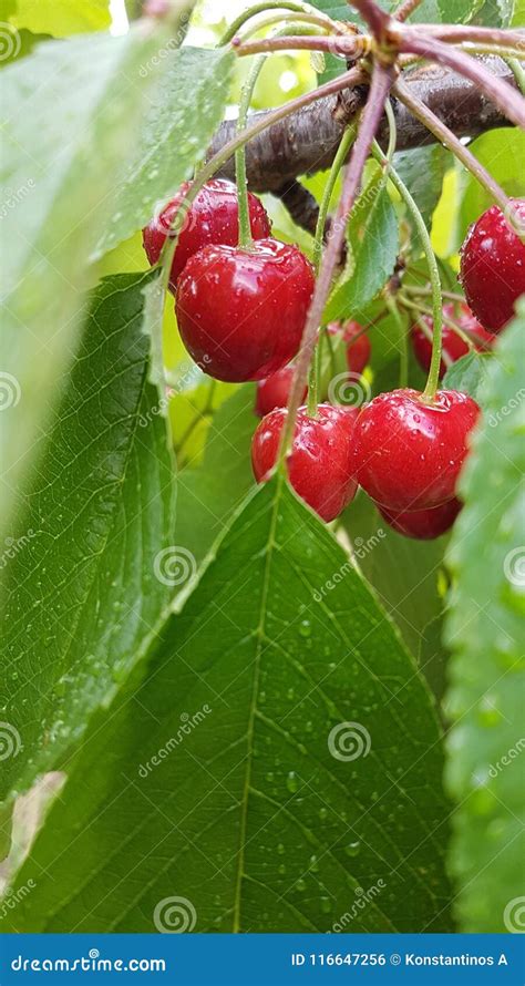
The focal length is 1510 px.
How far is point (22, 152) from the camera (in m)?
0.203
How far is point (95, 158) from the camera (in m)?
0.195
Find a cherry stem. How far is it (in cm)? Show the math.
Pixel: (336, 240)
Endpoints: (279, 456), (382, 68)
Size in pixels = sqrt((382 - 279)**2 + (456 - 68)**2) = 401 px
Actual size ~ 5.2 cm
Depth = focal length * actual size / size in pixels = 1510 * 5.2 / 401 = 19.6 cm
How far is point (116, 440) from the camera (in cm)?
22.2
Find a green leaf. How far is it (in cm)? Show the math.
Pixel: (170, 135)
Endpoints: (99, 255), (212, 49)
Size in pixels = sqrt((212 - 99)**2 + (255 - 49)**2) = 235 px
Actual size ~ 3.2 cm
Depth = focal length * actual size / size in pixels = 1510 * 3.2 / 235 = 20.6 cm
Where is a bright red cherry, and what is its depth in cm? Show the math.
Pixel: (244, 308)
Endpoints: (205, 367), (287, 244)
Size in pixels = sqrt((287 - 205)**2 + (367 - 244)**2) = 148 px
Actual size ~ 2.2 cm
Depth = focal length * actual size / size in pixels = 1510 * 2.2 / 148 = 22.4 cm
